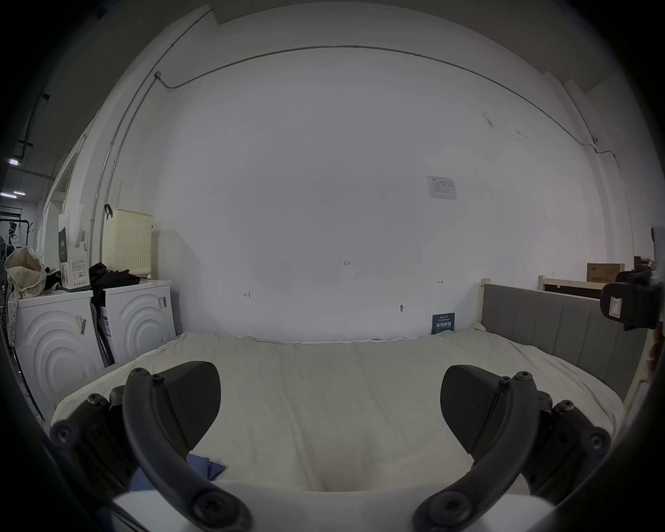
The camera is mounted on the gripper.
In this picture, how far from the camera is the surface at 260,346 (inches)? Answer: 38.5 inches.
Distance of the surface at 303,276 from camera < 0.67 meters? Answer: Nope.
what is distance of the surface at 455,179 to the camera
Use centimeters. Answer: 115.6 centimeters.
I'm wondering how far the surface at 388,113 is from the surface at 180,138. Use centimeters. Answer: 181.2 centimeters.
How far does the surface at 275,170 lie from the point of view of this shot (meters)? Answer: 1.183 meters.
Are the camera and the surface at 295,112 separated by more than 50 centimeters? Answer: Yep.
